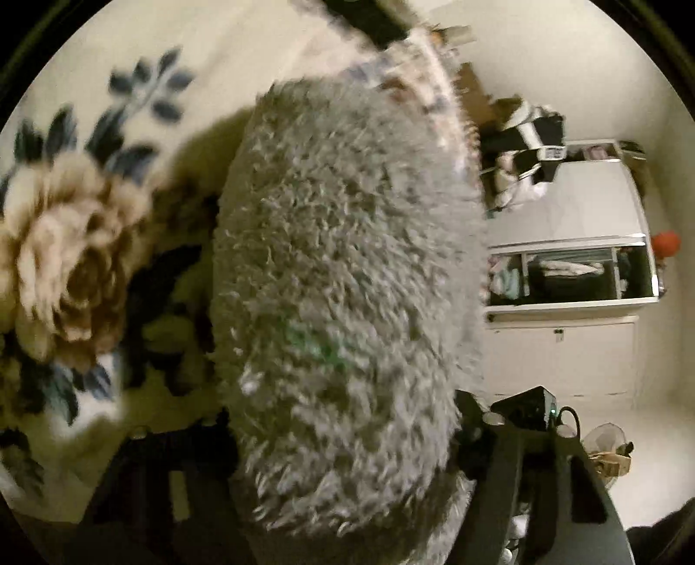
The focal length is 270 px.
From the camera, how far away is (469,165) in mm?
442

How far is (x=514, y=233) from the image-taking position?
7.080ft

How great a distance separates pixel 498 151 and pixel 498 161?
13.3 centimetres

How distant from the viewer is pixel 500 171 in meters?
1.368

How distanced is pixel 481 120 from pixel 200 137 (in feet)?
7.010

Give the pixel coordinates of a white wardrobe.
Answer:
[577,269]

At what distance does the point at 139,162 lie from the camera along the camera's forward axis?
0.119 metres

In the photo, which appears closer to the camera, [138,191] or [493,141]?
[138,191]

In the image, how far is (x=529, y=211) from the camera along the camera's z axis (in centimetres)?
201.4

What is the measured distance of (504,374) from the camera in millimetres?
2544

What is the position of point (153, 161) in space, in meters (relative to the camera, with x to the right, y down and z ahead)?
(-0.134, -0.093, 0.127)

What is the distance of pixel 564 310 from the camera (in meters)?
1.934

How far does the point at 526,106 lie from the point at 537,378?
8.712 feet

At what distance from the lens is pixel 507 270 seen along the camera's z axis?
227.4 cm

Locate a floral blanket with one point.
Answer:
(73,244)

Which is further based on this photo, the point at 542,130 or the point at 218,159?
the point at 542,130

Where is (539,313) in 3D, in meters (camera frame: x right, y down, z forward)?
(1.978, 0.174, 2.207)

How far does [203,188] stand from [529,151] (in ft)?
6.354

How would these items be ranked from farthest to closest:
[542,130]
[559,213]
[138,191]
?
[559,213]
[542,130]
[138,191]

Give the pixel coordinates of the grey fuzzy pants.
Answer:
(343, 278)
